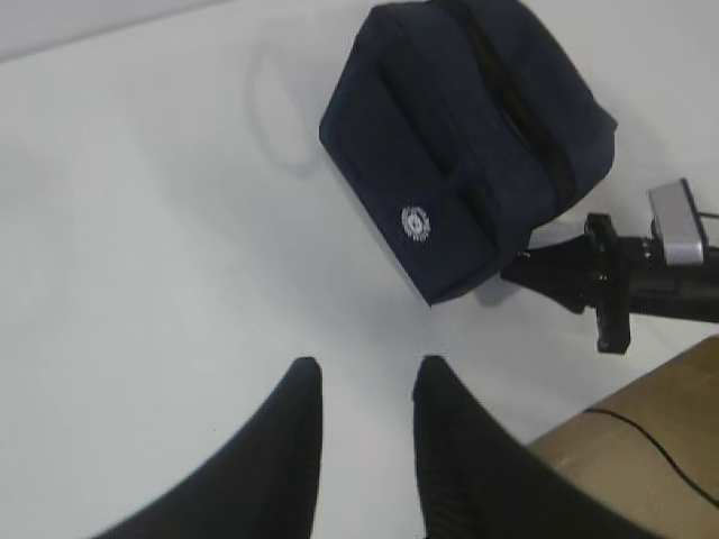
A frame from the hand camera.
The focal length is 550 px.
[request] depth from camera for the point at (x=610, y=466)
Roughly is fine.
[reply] 47 in
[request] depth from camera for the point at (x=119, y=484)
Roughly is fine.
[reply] 18 in
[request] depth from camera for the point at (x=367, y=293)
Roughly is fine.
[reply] 21 in
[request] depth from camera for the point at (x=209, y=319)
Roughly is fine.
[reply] 20 in
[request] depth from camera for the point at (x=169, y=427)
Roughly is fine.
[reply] 18 in
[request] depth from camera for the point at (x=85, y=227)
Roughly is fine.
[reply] 20 in
